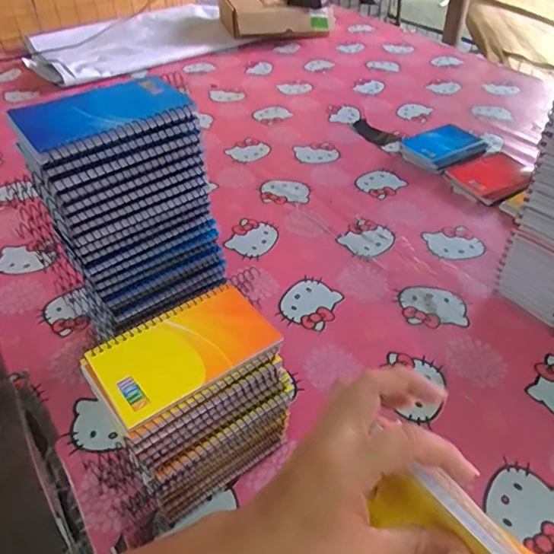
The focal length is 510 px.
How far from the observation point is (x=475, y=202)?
81.4 centimetres

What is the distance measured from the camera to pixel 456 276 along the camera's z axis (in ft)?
2.252

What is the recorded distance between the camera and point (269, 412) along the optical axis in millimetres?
443

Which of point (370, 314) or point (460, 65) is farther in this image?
point (460, 65)

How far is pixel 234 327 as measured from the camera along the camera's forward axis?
448 millimetres

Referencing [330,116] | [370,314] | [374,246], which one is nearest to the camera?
[370,314]

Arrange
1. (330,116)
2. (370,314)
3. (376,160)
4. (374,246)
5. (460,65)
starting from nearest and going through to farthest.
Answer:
1. (370,314)
2. (374,246)
3. (376,160)
4. (330,116)
5. (460,65)

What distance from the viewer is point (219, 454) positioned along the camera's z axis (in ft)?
1.416

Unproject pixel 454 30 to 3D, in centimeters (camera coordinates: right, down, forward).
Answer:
(55.1, -76.6, 159.3)

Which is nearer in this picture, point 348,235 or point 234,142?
point 348,235

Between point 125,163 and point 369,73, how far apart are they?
0.969 metres

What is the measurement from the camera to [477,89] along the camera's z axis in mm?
1125

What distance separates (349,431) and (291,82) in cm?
103.6

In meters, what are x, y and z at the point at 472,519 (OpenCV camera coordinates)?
(0.099, 0.122, 0.259)

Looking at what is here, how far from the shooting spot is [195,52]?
4.250ft

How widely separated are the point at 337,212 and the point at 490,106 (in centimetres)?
50.7

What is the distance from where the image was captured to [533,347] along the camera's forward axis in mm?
593

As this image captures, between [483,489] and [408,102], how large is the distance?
84.7cm

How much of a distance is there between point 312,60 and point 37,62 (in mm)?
669

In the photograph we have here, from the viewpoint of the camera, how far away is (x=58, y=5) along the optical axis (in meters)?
1.426

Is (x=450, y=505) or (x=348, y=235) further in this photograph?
(x=348, y=235)

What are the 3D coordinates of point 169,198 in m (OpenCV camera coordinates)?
(-0.097, -0.071, 0.462)

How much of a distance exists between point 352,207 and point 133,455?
54.8cm
